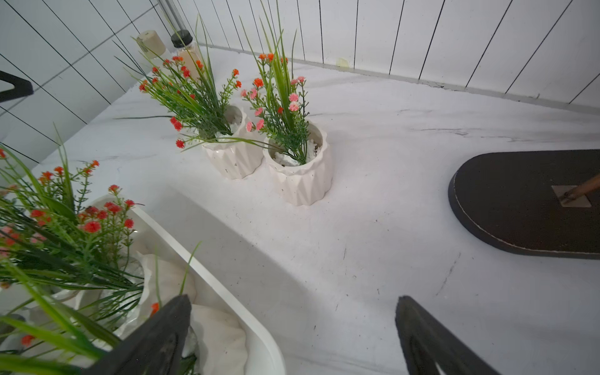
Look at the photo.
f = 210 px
The photo places the spot at pixel [446, 166] at a depth of 30cm.
The camera sees the spot at pixel [245, 242] at a depth of 30cm.
From the look of it, the spot at pixel [379, 169] is 32cm from the camera.
The distance between the lens and the spot at pixel [537, 354] is 19cm.
Between the spot at pixel [442, 221] and the spot at pixel [433, 341], the one more in the foreground is the spot at pixel [433, 341].
The distance between the camera and the spot at pixel [427, 347] comes out to 8cm.
The actual distance between the spot at pixel [427, 347] and the spot at pixel [379, 169] is close to 27cm.
